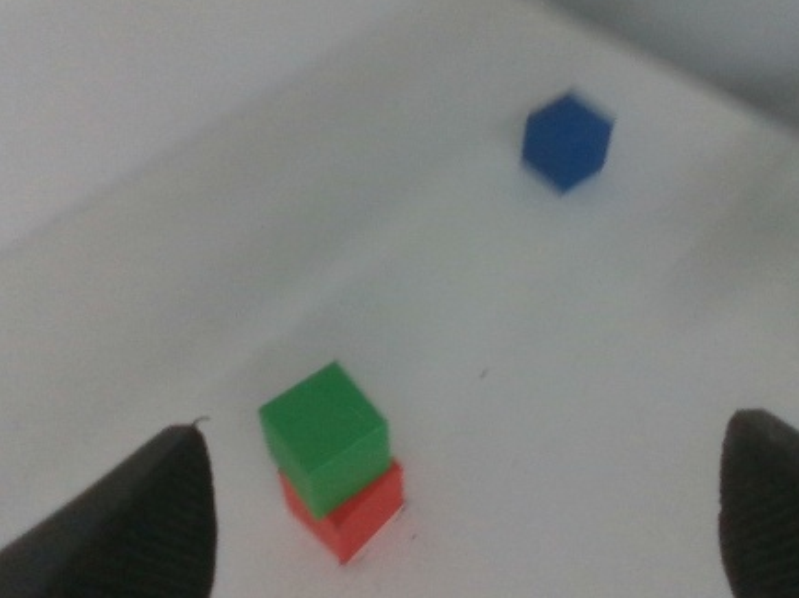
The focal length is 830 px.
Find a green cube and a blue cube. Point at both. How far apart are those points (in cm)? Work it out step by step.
Green cube: pixel (324, 429), depth ≈ 43.3 cm
Blue cube: pixel (567, 129), depth ≈ 65.5 cm
Difference across the image ≈ 25.0 cm
Depth difference = 65.5 - 43.3 = 22.2 cm
Distance = sqrt(difference across the image^2 + depth difference^2) = sqrt(25.0^2 + 22.2^2) = 33.4 cm
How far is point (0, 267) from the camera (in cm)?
64.6
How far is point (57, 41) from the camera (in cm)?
58.2
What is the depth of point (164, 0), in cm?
62.7
